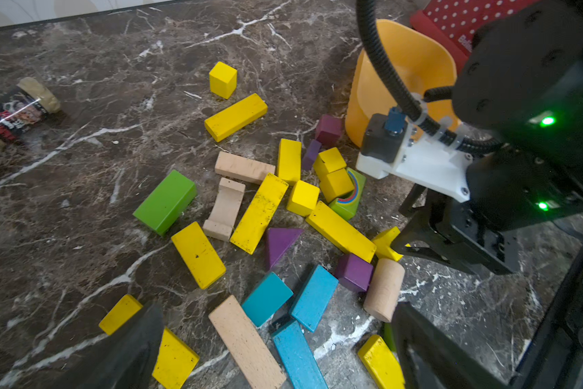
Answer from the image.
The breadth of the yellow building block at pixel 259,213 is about 3.0 centimetres.
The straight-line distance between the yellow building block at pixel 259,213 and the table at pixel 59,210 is 21.3 centimetres.
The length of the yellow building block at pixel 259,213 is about 8.9 centimetres.
